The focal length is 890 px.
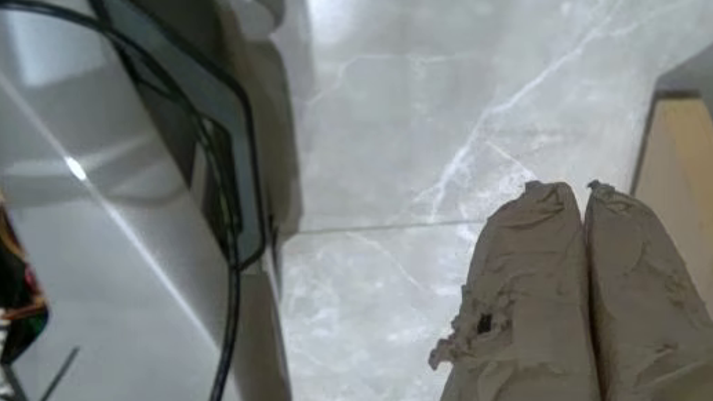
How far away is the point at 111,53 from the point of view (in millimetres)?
492

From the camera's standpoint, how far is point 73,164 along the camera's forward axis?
0.52m

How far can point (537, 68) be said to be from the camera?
81.1 centimetres

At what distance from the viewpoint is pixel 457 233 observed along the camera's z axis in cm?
100.0

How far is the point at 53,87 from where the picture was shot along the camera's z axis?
1.598 feet

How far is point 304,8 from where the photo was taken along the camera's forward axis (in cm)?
75.0

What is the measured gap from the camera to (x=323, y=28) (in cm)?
76.8

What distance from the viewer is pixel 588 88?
830mm

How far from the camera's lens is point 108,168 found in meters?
0.52
